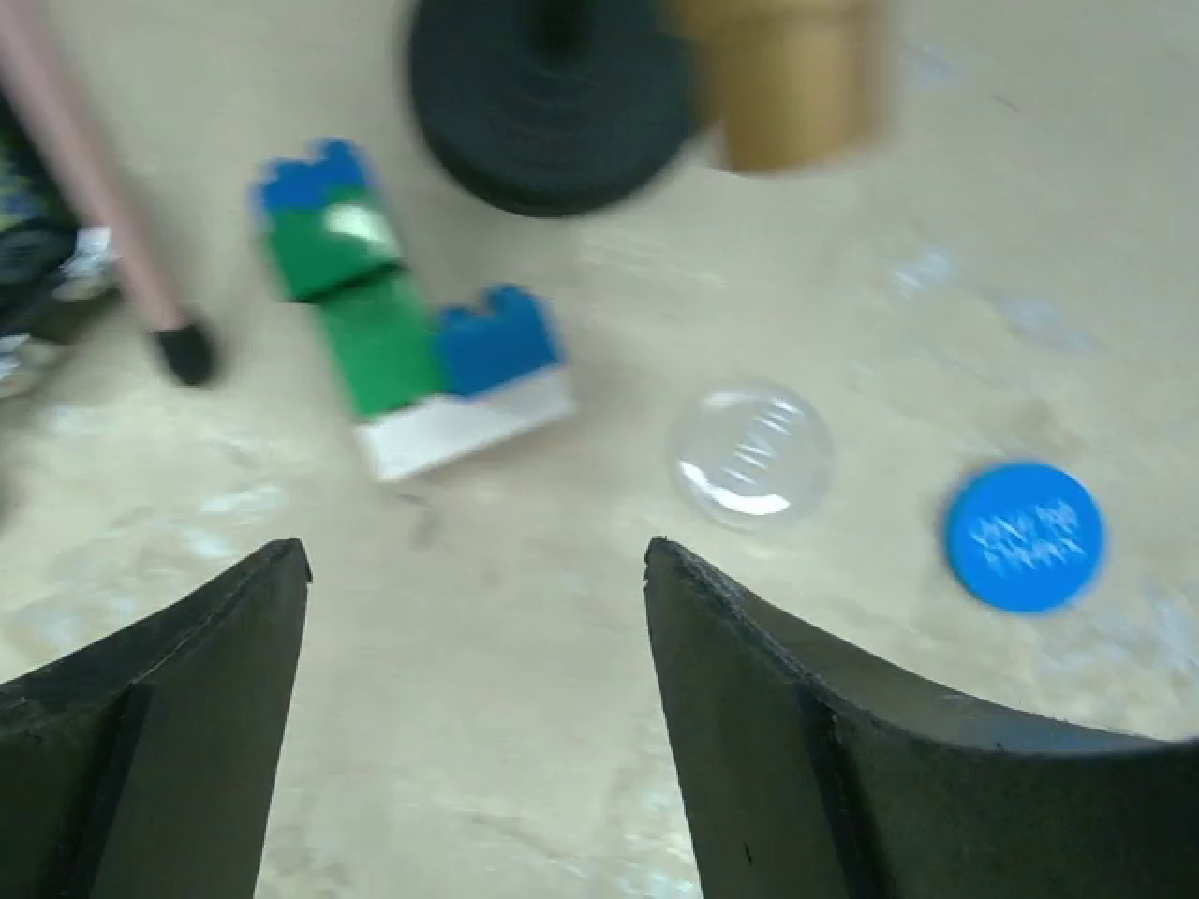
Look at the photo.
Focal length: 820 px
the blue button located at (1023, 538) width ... 0.05 metres
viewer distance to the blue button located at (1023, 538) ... 0.27 metres
